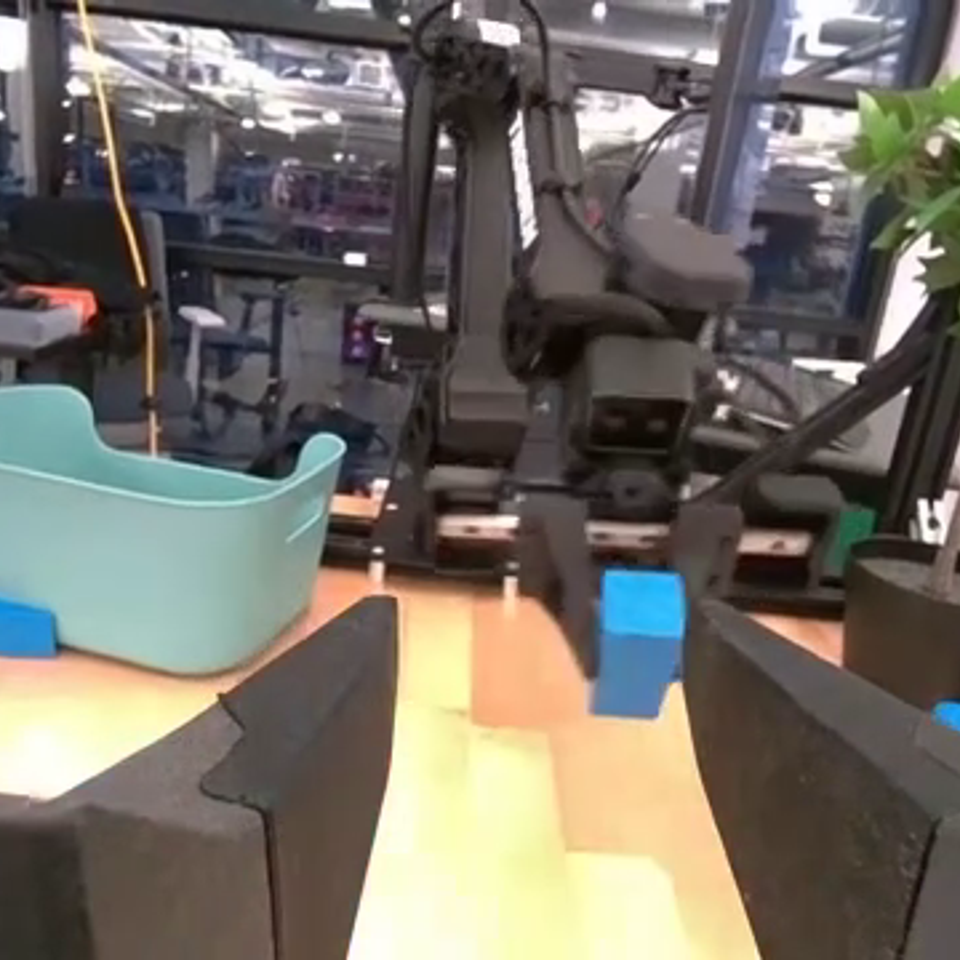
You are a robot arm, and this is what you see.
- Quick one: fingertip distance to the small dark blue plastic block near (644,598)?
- Roughly 28.2 centimeters.
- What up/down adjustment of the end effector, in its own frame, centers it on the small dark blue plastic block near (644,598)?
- Down 12.0 centimeters.
